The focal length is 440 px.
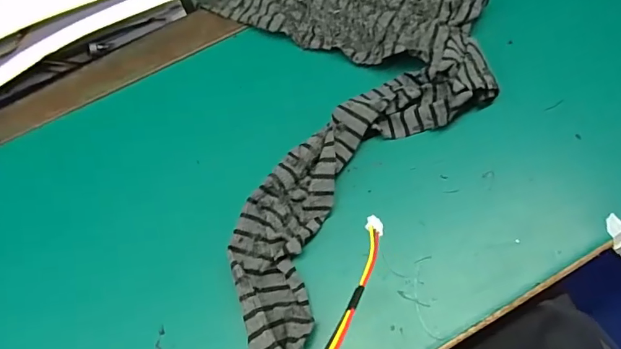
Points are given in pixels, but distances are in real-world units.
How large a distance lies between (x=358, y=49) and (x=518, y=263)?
0.673 feet

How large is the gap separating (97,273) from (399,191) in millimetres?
874

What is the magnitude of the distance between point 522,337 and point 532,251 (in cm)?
7.8

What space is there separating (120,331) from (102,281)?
113mm

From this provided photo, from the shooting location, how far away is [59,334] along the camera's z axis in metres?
0.919

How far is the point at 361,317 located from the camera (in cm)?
27.9

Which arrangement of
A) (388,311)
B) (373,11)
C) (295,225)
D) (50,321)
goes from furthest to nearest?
(50,321), (373,11), (295,225), (388,311)

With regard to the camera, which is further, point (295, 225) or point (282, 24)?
point (282, 24)

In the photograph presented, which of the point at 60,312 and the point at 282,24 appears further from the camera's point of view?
the point at 60,312

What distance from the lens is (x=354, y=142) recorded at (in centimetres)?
31.4

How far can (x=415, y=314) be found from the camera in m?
0.272

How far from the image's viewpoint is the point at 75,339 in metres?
0.926

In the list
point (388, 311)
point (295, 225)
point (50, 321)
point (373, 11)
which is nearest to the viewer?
point (388, 311)

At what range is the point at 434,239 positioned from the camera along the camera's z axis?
0.292m

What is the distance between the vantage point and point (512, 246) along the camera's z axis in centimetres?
28.1

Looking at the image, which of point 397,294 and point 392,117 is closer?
point 397,294

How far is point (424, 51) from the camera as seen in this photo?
1.076ft

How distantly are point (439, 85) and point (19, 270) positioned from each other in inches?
34.15

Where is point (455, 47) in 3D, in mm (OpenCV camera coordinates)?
(110, -96, 322)

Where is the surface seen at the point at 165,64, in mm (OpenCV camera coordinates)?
(-126, -98, 391)

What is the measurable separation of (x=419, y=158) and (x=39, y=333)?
88.9 cm

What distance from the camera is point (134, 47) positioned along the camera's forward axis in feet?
1.342

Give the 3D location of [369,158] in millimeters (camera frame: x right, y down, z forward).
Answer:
(44, -12, 322)
